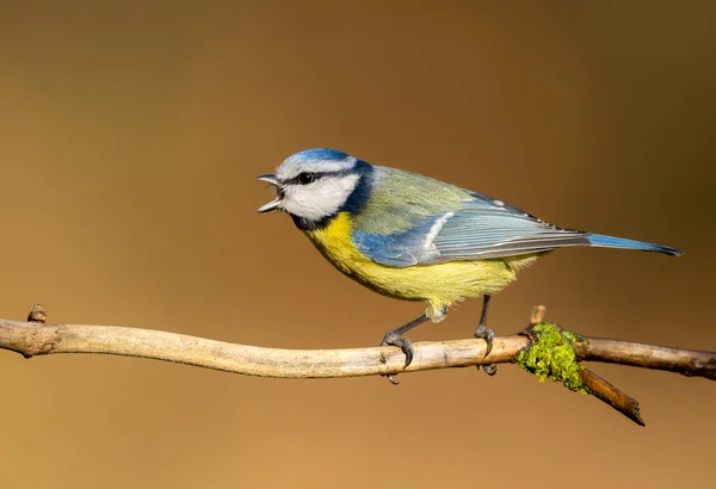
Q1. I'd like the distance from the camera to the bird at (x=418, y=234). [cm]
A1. 29.9 cm

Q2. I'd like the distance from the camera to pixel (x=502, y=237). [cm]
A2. 29.8 cm

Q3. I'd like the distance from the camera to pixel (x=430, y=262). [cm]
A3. 29.3 cm

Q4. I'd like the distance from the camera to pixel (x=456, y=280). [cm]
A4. 29.5 cm

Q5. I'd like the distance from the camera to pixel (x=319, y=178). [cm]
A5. 29.5 cm

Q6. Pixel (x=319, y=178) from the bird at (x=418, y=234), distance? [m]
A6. 0.031 m

